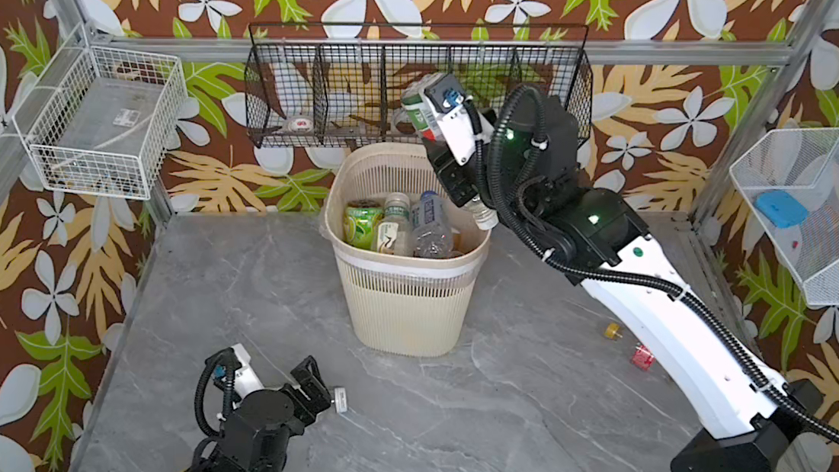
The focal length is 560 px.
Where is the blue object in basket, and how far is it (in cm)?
(779, 207), 87.4 cm
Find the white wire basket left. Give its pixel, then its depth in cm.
(101, 119), 87.0 cm
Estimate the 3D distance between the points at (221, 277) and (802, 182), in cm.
106.6
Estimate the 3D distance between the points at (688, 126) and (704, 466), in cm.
80.3
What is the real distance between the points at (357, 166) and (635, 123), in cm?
56.2
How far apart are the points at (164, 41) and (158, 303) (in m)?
0.479
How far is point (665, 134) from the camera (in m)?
1.103
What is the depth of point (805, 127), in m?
0.942
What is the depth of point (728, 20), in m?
0.920
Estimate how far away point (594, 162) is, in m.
1.148
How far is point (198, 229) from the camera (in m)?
1.211
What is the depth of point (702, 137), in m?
1.100
